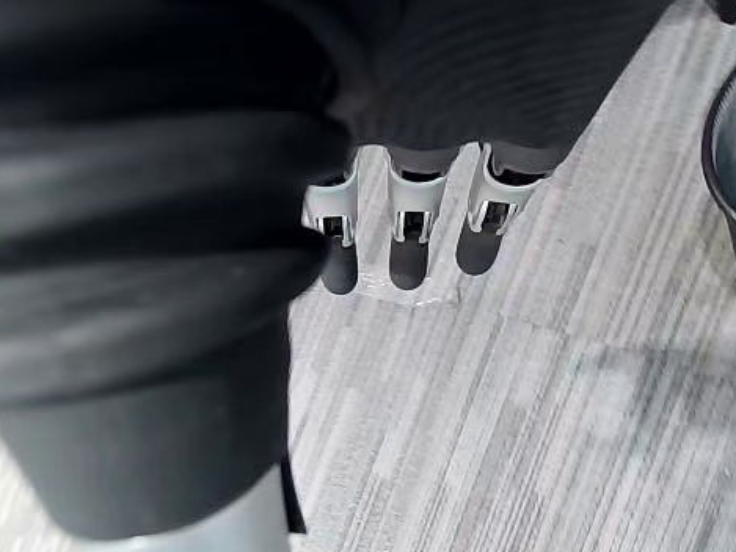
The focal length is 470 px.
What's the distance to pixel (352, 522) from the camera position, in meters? Around 0.69 m
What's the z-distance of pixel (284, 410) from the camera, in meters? Around 0.06 m
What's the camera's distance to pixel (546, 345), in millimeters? Around 586 mm
